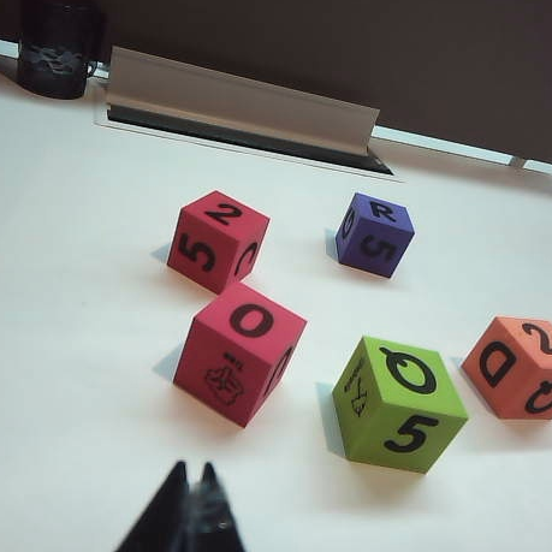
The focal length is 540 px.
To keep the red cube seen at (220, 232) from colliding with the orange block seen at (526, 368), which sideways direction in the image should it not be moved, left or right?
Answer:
Right
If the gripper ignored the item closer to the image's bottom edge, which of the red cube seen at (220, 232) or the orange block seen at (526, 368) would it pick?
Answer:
The red cube
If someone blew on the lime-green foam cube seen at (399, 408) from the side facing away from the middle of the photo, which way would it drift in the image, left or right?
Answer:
Left
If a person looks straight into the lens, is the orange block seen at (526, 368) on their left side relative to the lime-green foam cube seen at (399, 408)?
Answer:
Yes
